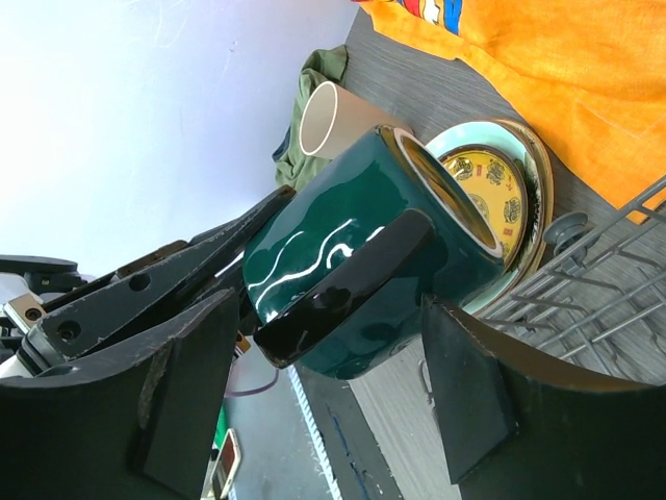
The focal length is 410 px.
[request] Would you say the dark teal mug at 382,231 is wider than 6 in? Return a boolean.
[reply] False
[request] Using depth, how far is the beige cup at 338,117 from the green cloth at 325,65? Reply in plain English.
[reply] In the real scene, the beige cup at 338,117 and the green cloth at 325,65 are separated by 12.1 in, point to point.
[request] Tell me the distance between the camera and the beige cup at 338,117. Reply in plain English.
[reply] The distance from the camera to the beige cup at 338,117 is 17.6 in.
